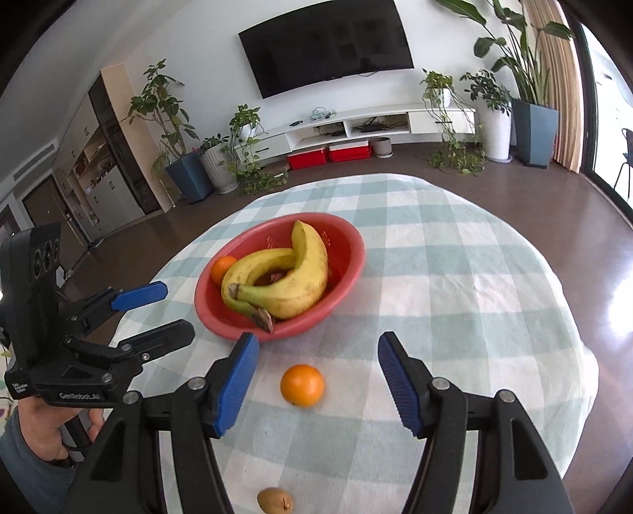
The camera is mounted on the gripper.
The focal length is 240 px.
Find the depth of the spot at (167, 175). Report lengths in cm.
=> 234.8 cm.
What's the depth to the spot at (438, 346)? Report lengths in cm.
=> 19.4 cm.
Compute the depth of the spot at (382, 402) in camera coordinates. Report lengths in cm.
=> 17.5 cm.
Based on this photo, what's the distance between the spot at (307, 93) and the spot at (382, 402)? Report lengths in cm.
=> 228.5 cm.
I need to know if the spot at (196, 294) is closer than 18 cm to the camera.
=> Nope.
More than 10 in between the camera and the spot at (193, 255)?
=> Yep.
